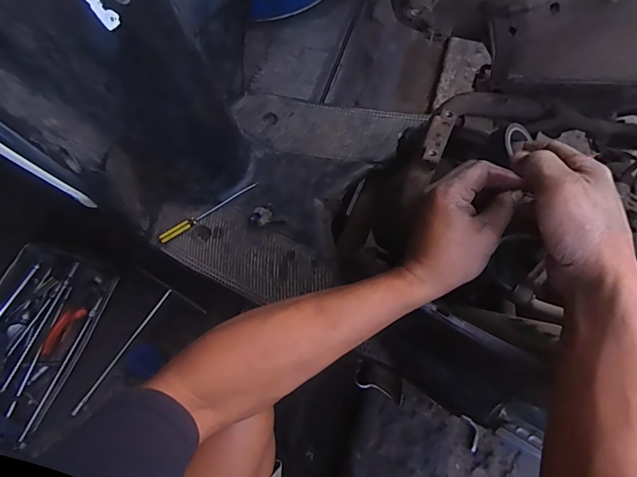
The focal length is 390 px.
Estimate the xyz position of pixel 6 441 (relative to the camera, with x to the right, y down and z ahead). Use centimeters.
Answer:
(-55.5, 36.1, 68.3)

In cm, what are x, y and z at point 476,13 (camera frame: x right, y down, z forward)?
(16.7, -23.7, 41.9)

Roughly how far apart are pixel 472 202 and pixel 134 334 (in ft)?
2.350

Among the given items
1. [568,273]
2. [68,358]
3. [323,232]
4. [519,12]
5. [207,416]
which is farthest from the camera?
[68,358]

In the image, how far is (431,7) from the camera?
411mm

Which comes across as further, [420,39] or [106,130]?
[420,39]

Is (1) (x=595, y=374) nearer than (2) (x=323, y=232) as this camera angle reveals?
Yes

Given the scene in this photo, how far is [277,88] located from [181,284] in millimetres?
588

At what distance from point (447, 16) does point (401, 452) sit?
71.0cm

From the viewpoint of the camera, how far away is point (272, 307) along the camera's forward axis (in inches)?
14.32

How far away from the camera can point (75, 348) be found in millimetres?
753

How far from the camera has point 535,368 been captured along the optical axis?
326 millimetres

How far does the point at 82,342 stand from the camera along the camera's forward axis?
76.3cm

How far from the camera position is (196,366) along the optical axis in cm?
32.7

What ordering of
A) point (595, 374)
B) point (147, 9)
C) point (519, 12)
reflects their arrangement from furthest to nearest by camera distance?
1. point (147, 9)
2. point (519, 12)
3. point (595, 374)

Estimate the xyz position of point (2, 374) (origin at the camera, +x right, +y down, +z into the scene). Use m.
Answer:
(-0.590, 0.255, 0.717)

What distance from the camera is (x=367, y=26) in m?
1.193

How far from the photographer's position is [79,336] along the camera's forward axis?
0.758 m

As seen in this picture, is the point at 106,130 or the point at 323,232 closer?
the point at 106,130

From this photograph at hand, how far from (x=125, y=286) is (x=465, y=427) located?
0.761m

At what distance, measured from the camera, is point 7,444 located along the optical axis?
0.686 metres

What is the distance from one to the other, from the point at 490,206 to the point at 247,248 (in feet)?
1.283

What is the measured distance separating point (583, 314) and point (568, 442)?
0.084 meters
